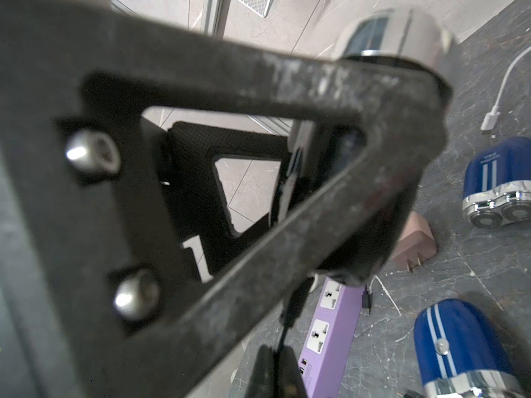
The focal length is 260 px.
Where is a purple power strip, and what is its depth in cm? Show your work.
Position in the image: (322, 359)
Edge pixels: (303, 345), (347, 357)
Size in pixels = √((347 − 303)² + (357 − 345)²) = 46 px
Actual size ≈ 5.4 cm
Distance = focal length × actual size ÷ size in pixels = 260 × 5.4 ÷ 46 = 30.5 cm
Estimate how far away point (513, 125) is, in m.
0.256
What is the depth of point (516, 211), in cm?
19.3
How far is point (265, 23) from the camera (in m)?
0.545
